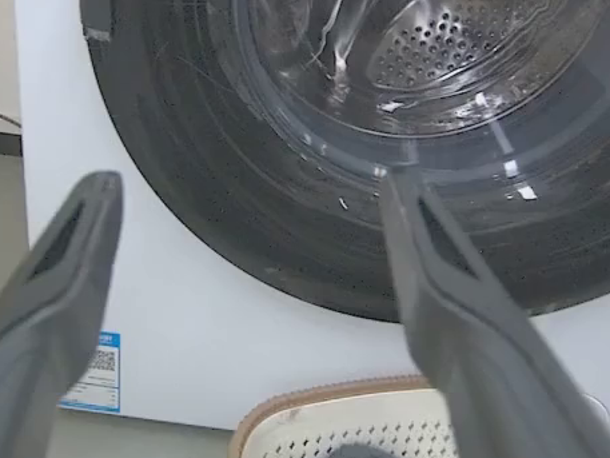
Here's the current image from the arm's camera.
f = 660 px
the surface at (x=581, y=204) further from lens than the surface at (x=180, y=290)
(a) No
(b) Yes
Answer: (a)
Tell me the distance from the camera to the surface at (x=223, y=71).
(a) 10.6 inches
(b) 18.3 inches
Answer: (b)
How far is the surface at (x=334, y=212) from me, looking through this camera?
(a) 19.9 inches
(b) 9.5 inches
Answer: (a)
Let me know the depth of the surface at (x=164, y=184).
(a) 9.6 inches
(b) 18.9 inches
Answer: (b)
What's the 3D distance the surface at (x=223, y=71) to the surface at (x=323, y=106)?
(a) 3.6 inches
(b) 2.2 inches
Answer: (a)
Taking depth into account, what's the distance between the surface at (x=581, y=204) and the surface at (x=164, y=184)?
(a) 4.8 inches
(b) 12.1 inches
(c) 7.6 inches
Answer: (b)
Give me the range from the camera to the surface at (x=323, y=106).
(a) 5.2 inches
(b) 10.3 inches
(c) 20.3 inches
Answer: (c)
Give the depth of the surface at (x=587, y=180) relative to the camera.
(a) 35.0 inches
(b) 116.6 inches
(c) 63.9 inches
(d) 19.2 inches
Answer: (d)
